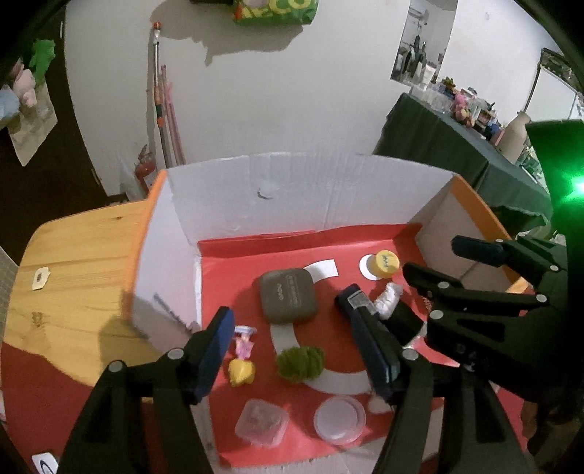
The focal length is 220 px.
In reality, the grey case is 4.6 centimetres wide.
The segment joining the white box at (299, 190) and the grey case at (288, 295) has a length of 8.7 centimetres.
